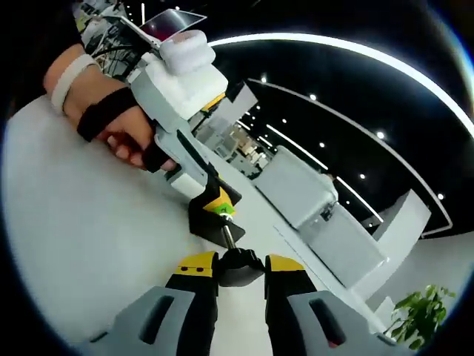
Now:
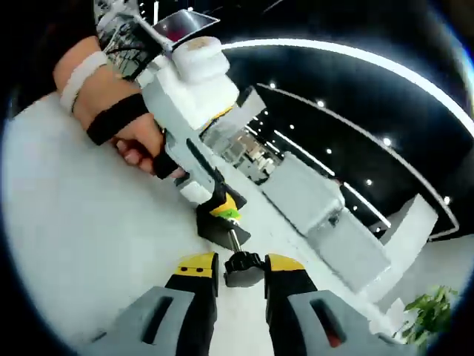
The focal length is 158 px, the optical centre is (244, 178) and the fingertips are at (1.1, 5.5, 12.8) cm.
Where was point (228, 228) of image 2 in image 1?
[221, 223]
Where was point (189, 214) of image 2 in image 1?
[181, 210]
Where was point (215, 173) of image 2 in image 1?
[208, 167]
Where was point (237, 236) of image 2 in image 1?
[231, 233]
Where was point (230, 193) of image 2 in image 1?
[224, 188]
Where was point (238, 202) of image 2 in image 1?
[232, 198]
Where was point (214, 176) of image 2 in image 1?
[207, 169]
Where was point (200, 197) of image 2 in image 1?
[192, 191]
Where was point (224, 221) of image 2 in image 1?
[216, 216]
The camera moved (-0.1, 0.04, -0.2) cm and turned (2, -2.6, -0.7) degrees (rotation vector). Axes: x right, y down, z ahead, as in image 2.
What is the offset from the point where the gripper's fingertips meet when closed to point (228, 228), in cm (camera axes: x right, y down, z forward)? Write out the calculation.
Same point in image 1: (221, 223)
Lens distortion: small
With the camera's turn undone = (221, 223) rotated by (-2, 2.6, 0.7) degrees = (227, 229)
Disparity in x = 227 - 228 = -1 px, too small to triangulate
Depth by eye ≈ 15.8 cm
Right of the camera = (x - centre x) · depth / focal length = (228 - 244) · 15.8 / 158 = -1.6 cm
Down from the camera = (y - centre y) · depth / focal length = (228 - 178) · 15.8 / 158 = 5.0 cm
Offset = (right, down, depth) - fingertips = (-1.6, 5.0, 15.8) - (1.1, 5.5, 12.8) = (-2.7, -0.5, 3.0) cm
Between the fingers? no
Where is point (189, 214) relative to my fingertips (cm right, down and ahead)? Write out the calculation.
Same point in image 1: (181, 210)
Lens distortion: small
With the camera's turn undone = (181, 210) rotated by (-2, 2.6, 0.7) degrees = (188, 214)
Disparity in x = 188 - 189 = -1 px, too small to triangulate
Depth by eye ≈ 17.7 cm
Right of the camera ≈ -6.5 cm
Down from the camera ≈ 4.3 cm
Offset = (right, down, depth) - fingertips = (-6.5, 4.3, 17.7) - (1.1, 5.5, 12.8) = (-7.6, -1.2, 4.9) cm
Between the fingers? no
